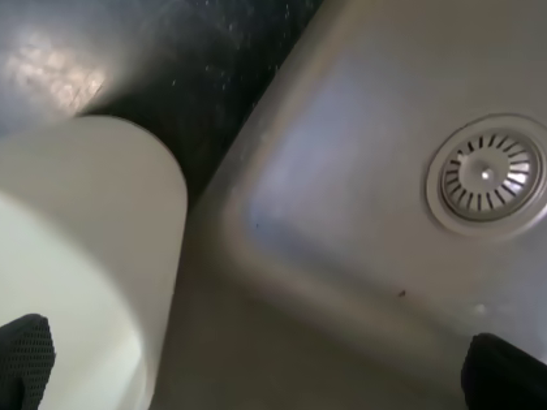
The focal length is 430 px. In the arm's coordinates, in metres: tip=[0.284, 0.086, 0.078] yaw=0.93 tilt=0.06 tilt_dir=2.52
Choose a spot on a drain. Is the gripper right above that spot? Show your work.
Drain: at (498, 168)
Where the gripper would land: (261, 208)
Gap right in the picture ≈ 0.086 m
Gap up in the picture ≈ 0.018 m
Picture right, in the arm's axes = (cos(yaw), sin(yaw)) = (cos(0.93), sin(0.93)) = (0.598, 0.802)
Picture up, in the arm's axes = (-sin(yaw), cos(yaw)) = (-0.802, 0.598)
Move = gap right * picture right + gap up * picture up = 0.086 * (0.598, 0.802) + 0.018 * (-0.802, 0.598) = (0.037, 0.080) m
Goal = tip + move = (0.284, 0.086) + (0.037, 0.080) = (0.321, 0.166) m
Distance to move = sqrt(0.037^2 + 0.080^2) = 0.088 m
Lined up (within 0.02 m)? 0.088 >= 0.02, so no
